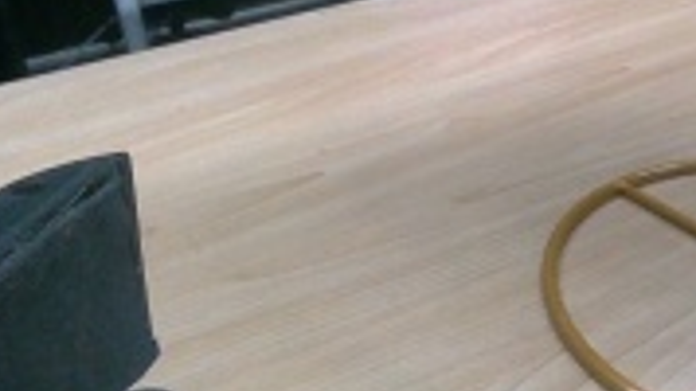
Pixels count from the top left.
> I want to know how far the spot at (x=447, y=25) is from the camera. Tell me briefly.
50.8 cm from the camera.
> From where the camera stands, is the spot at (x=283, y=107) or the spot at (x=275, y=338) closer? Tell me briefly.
The nearer one is the spot at (x=275, y=338).
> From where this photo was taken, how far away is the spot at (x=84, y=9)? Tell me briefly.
I'd say 179.1 cm.
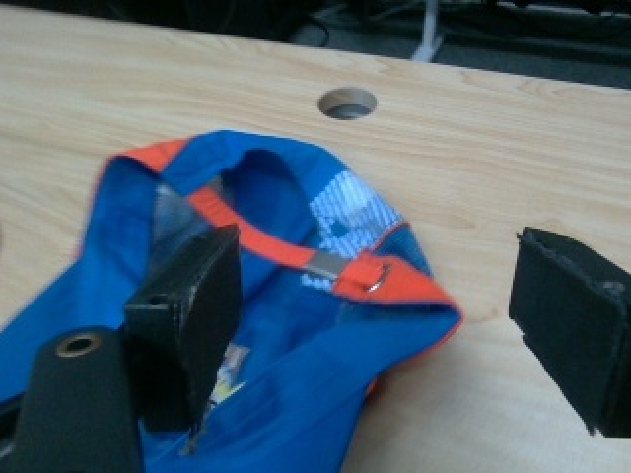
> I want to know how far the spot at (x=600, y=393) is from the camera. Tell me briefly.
6.9 cm from the camera.
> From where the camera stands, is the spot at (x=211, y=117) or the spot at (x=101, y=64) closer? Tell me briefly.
The nearer one is the spot at (x=211, y=117).
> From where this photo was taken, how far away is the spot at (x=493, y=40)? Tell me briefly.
I'd say 165.2 cm.
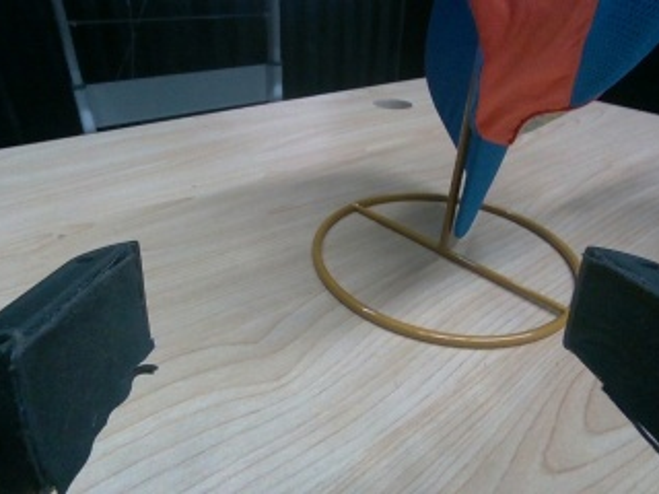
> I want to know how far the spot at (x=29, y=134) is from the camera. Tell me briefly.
144.6 cm from the camera.
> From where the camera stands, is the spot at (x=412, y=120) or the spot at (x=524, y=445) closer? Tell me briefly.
The nearer one is the spot at (x=524, y=445).
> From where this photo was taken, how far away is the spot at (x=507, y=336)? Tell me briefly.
I'd say 21.6 cm.
